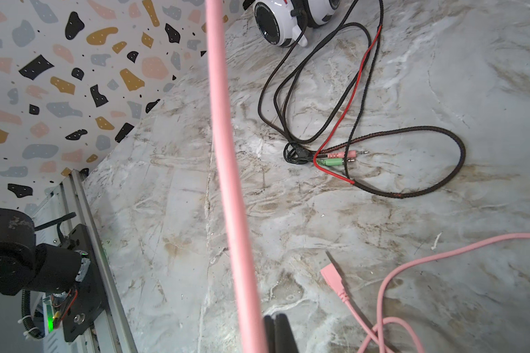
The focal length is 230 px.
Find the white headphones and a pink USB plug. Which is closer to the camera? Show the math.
White headphones: at (285, 12), depth ≈ 38.0 cm
Pink USB plug: at (328, 272), depth ≈ 23.7 cm
Depths: 23.7 < 38.0
Closer: pink USB plug
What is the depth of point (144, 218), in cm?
39.0
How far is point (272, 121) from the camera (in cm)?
37.4
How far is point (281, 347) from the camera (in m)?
0.073
